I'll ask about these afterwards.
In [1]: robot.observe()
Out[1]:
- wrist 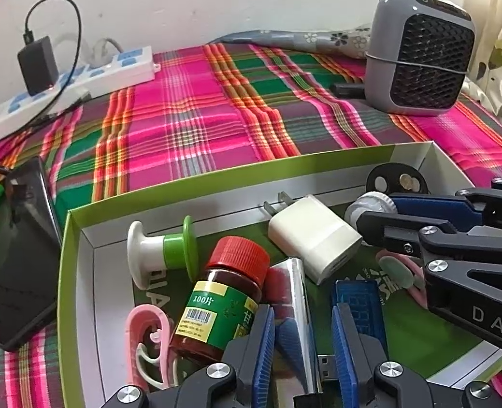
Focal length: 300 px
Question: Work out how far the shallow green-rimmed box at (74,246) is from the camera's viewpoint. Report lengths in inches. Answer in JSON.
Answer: {"answer_in": 5.5}

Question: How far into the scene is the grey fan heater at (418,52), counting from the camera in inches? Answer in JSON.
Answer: {"answer_in": 8.6}

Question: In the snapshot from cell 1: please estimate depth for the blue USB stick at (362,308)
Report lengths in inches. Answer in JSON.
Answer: {"answer_in": 4.9}

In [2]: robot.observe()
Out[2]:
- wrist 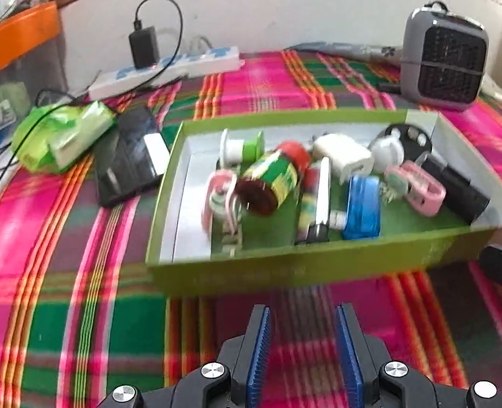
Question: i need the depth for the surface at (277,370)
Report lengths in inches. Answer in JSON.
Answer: {"answer_in": 5.1}

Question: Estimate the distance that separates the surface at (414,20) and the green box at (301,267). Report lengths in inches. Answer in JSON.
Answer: {"answer_in": 12.5}

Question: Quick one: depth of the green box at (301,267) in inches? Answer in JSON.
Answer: {"answer_in": 5.8}

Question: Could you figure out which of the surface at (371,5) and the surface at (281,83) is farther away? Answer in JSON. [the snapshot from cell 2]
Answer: {"answer": "surface at (371,5)"}

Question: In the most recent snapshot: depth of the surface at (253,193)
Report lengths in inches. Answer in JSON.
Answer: {"answer_in": 7.4}

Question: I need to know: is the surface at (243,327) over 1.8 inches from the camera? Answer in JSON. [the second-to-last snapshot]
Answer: {"answer": true}

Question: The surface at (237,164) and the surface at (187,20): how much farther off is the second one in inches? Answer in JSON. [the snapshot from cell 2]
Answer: {"answer_in": 9.9}

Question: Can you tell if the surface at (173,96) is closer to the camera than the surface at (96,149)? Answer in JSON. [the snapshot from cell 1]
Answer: {"answer": false}

